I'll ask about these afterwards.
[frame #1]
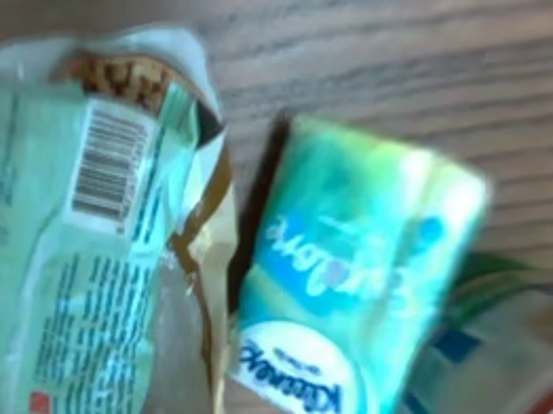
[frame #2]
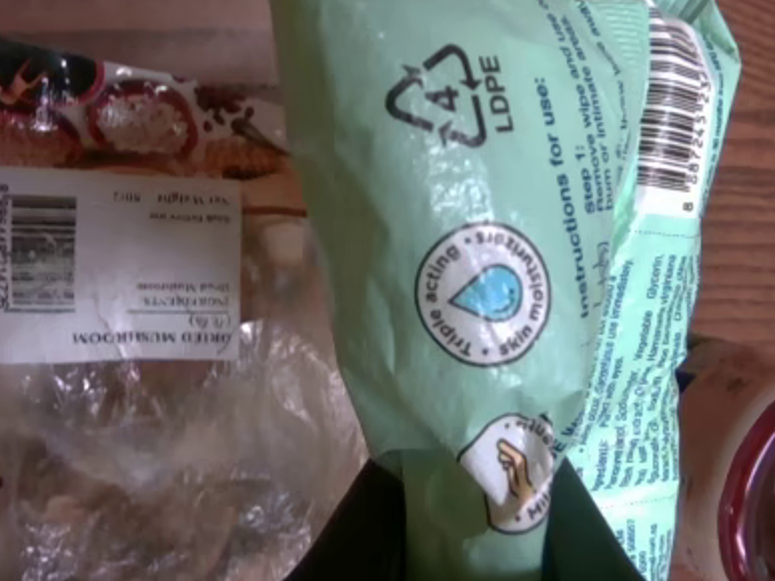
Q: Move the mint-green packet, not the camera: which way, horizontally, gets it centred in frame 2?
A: left
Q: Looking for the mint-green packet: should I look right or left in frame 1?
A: left
